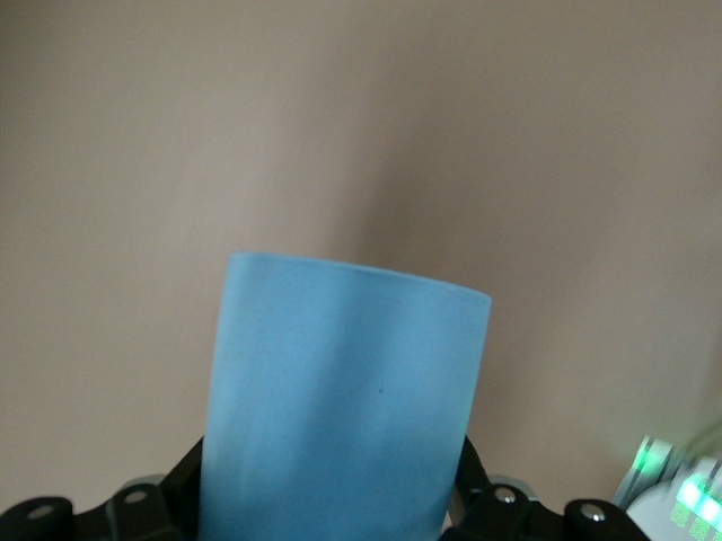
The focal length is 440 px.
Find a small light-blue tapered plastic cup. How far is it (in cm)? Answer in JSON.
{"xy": [346, 363], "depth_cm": 10.0}
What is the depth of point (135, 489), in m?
0.110
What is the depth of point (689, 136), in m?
0.502
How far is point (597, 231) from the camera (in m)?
0.506
